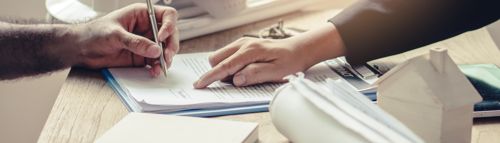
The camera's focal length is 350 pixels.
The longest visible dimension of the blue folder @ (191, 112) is 31.0 cm.
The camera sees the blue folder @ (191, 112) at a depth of 39.8 cm.
